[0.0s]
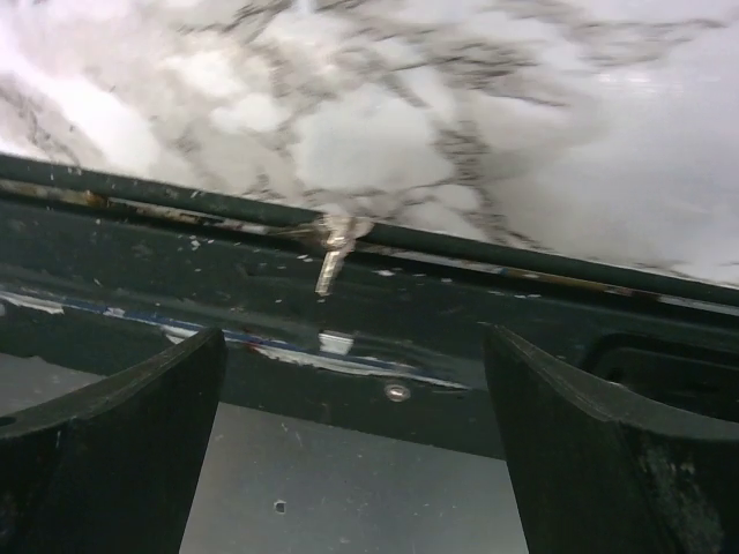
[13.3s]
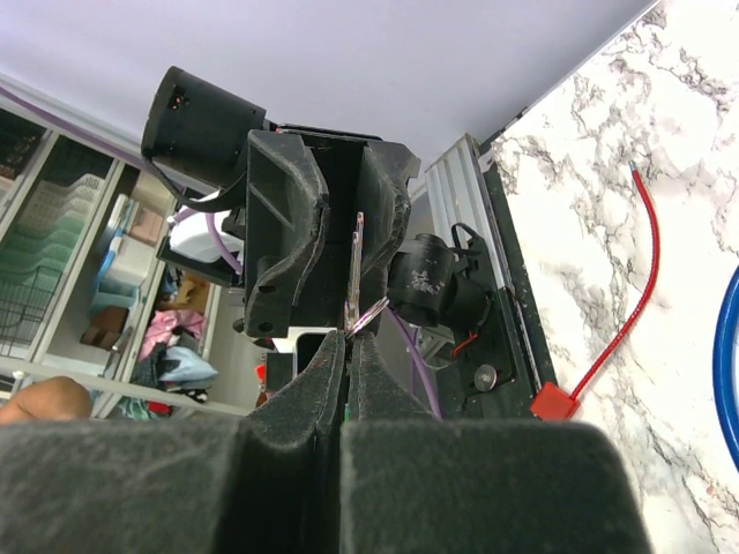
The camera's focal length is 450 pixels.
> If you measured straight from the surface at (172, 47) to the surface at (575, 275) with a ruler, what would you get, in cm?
55.1
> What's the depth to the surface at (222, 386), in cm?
215.0
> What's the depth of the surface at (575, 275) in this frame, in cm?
46.2
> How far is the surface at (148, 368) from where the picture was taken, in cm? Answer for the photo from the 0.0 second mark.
10.7
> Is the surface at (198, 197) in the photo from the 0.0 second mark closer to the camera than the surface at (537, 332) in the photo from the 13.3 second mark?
Yep.
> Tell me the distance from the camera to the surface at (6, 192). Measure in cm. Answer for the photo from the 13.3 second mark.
200.6
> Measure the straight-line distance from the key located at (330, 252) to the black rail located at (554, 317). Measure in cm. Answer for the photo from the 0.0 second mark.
10.1
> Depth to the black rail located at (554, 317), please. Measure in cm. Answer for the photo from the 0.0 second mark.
19.5
